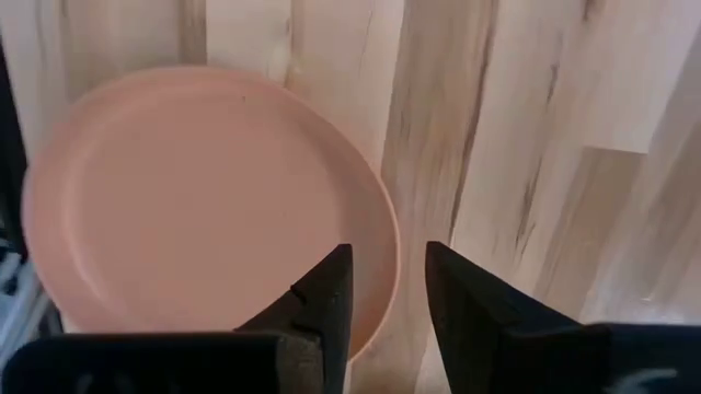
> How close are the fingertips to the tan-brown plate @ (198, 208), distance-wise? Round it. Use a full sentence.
The separation between the fingertips and the tan-brown plate @ (198, 208) measures 13 cm.
